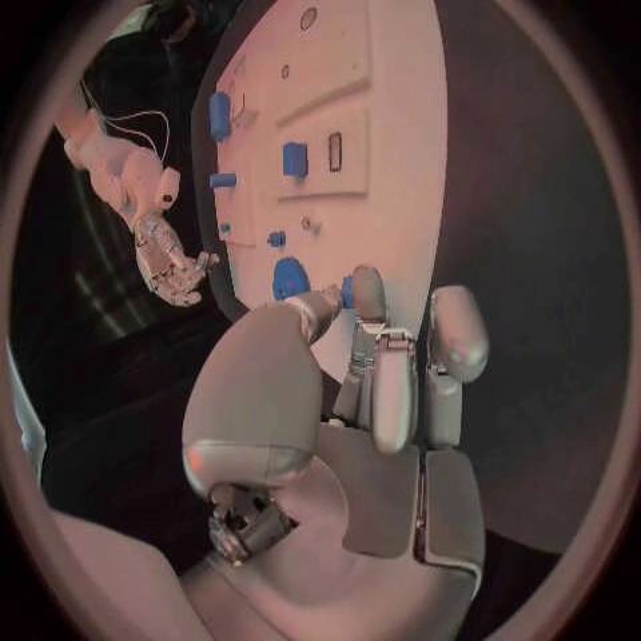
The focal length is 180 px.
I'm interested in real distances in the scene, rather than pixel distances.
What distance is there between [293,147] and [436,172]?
0.112 meters

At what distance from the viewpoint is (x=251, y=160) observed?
0.198m

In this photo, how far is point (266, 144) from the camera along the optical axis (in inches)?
6.73

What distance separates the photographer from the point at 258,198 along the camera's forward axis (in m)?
0.211

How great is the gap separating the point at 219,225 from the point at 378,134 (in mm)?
328

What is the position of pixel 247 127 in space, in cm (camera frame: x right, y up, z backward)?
(-10.2, 21.4, -18.5)

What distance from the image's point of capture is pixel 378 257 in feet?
0.430

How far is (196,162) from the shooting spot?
39.2 cm

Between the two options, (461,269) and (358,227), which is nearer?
(461,269)

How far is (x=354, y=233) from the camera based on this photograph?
139 millimetres

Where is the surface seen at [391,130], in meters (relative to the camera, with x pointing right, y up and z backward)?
(0.047, 0.101, -0.089)

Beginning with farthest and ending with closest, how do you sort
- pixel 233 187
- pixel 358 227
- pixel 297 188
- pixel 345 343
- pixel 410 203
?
1. pixel 233 187
2. pixel 345 343
3. pixel 297 188
4. pixel 358 227
5. pixel 410 203

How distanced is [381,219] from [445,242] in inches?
1.85

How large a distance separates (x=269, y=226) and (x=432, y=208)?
18.9cm

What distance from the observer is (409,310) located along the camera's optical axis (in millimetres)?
127

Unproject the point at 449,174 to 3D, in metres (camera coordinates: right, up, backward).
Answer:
(0.077, 0.070, -0.078)

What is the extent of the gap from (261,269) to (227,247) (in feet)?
0.501

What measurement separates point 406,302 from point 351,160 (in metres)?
0.094

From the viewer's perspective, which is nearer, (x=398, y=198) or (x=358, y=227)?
(x=398, y=198)

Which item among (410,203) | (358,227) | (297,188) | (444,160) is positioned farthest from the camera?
(297,188)

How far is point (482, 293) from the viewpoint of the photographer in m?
0.086

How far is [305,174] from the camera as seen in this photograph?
0.461 ft

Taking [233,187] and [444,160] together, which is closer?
[444,160]
